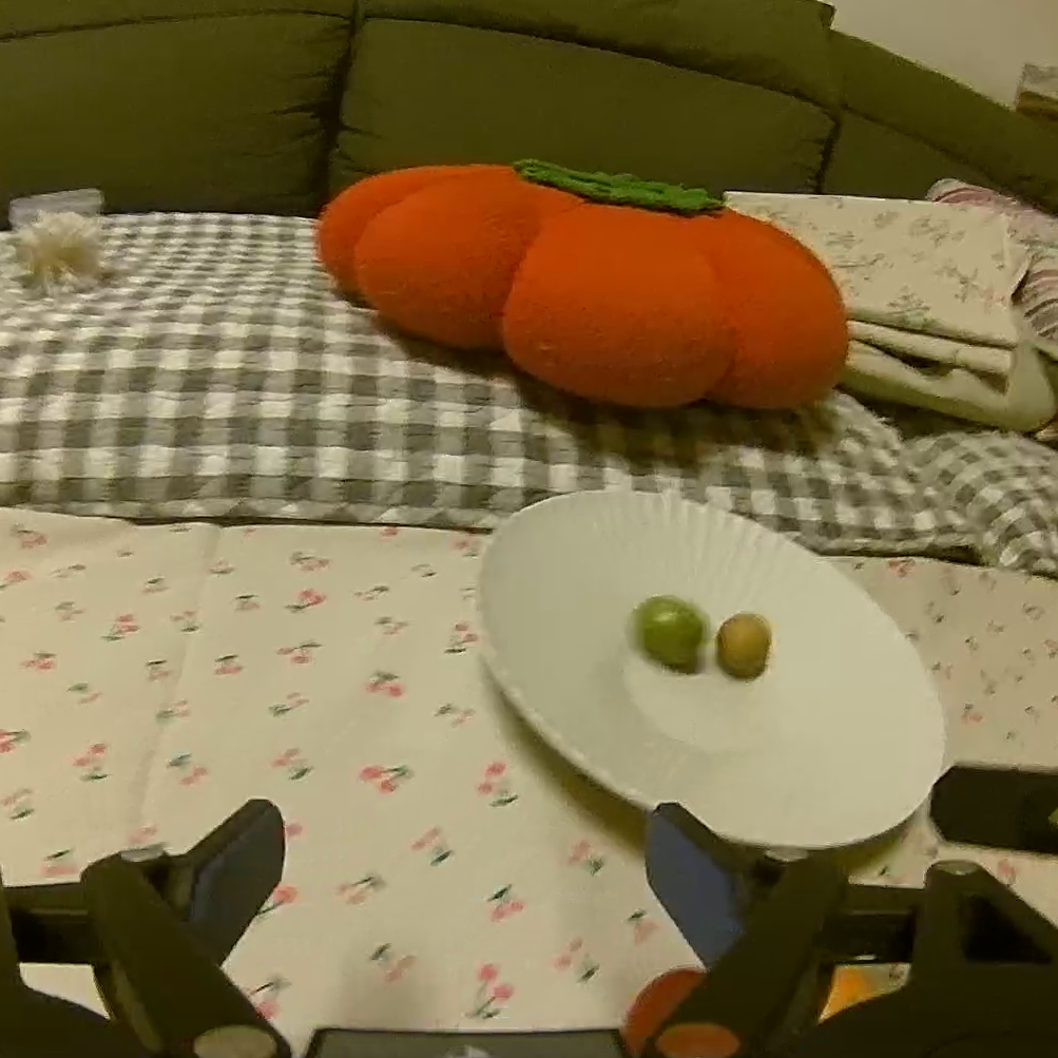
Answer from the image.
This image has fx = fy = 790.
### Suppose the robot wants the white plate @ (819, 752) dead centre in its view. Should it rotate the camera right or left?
right

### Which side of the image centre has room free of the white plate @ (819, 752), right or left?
left

